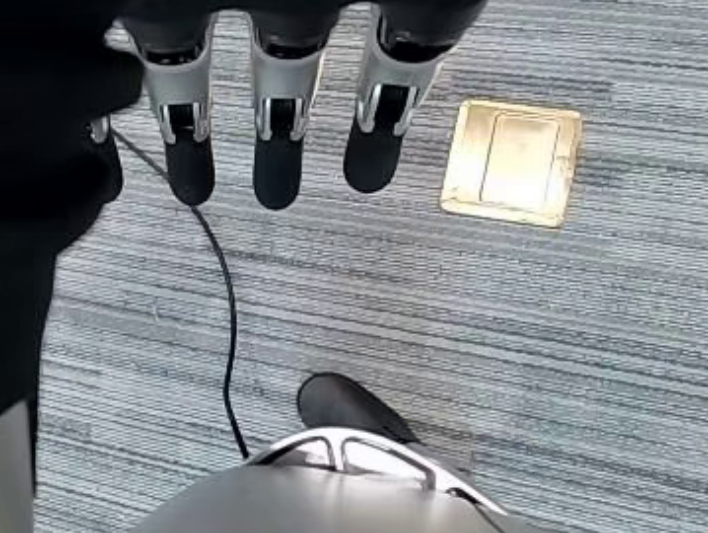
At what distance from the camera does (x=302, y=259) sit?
0.59 m

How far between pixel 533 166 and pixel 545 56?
0.09 m

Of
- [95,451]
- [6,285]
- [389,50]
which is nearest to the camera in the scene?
[6,285]

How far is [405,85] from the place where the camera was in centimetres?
15.9

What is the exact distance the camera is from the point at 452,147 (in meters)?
0.60

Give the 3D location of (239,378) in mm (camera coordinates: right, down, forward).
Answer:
(-107, 105, 576)

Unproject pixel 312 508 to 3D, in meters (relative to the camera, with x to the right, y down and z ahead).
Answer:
(-0.007, 0.044, 0.110)

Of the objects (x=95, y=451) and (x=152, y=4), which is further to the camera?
(x=95, y=451)

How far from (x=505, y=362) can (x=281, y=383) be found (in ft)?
0.65

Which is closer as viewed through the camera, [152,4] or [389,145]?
[152,4]

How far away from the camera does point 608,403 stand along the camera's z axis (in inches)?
22.66

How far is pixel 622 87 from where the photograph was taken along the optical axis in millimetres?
606

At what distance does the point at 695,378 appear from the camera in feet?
1.90

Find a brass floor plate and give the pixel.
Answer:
[513,160]

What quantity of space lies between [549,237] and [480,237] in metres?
0.06

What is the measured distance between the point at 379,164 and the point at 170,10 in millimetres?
109

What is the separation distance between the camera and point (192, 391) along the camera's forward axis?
57.0 cm

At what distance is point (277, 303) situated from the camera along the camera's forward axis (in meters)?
0.59
